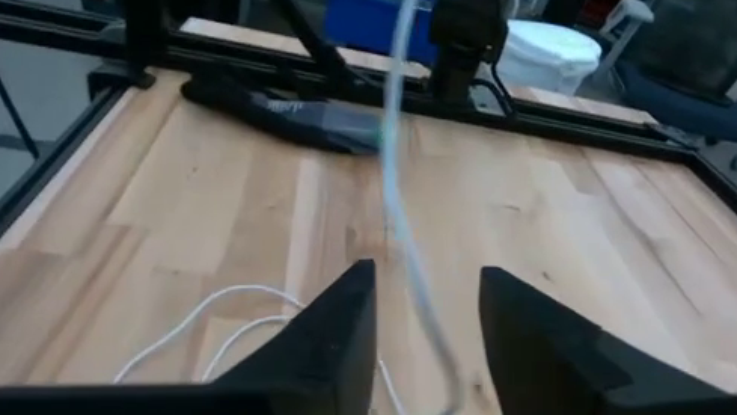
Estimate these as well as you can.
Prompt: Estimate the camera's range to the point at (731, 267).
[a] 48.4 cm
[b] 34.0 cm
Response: a

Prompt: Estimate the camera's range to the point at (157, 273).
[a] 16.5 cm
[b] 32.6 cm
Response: b

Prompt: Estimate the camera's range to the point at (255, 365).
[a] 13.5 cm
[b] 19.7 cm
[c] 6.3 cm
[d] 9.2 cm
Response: c

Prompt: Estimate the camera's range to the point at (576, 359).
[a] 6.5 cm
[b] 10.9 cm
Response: a

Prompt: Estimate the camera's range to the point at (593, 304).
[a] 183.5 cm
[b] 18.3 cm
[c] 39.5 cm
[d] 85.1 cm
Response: c

